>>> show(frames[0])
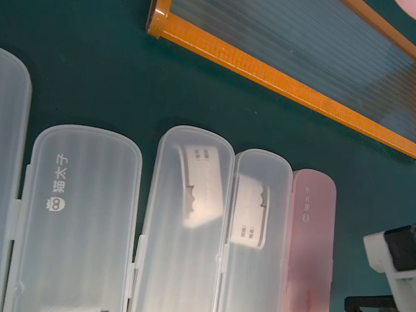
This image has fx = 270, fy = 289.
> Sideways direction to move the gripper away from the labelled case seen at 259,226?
Left.
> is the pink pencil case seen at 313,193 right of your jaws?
Yep.
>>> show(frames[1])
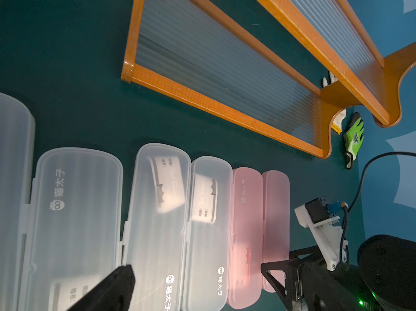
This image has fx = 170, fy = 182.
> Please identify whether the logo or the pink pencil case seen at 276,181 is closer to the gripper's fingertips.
The logo.
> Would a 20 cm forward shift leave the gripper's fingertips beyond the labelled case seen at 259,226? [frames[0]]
Yep.
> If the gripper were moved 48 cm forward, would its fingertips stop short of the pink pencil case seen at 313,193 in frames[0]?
Nope.
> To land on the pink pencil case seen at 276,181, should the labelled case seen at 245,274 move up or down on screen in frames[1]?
Up.
